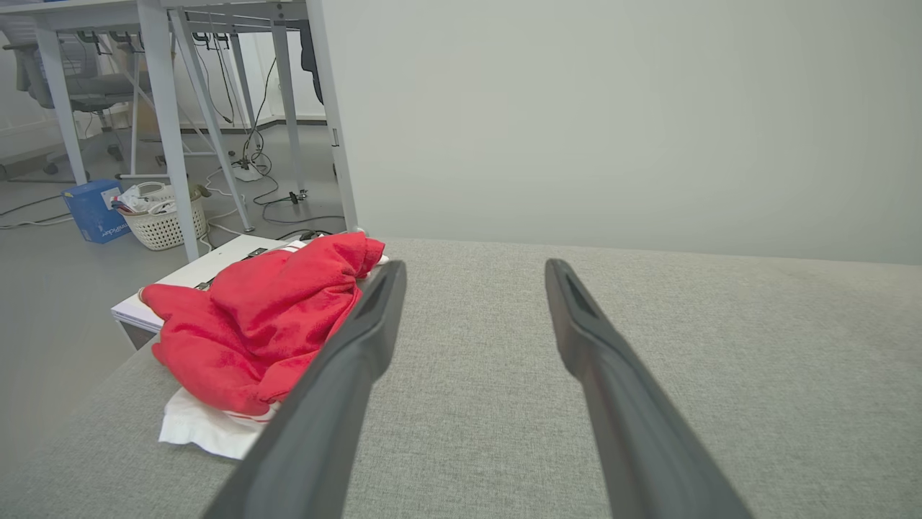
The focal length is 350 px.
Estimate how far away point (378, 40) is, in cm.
57.9
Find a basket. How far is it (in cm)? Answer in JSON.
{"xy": [155, 228], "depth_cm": 114.9}
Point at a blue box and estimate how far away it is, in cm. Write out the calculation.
Position in the image: (101, 222)
Opposite edges: (88, 183), (107, 242)
Span in the image = sqrt((107 - 88)^2 + (242 - 183)^2) = 62 px
Physical span: about 21.8 cm
Distance = focal length * physical span / span in the image = 350 * 21.8 / 62 = 123.1 cm
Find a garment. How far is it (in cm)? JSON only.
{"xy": [248, 330], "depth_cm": 26.5}
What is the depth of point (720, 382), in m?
0.262
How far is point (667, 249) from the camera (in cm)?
67.1
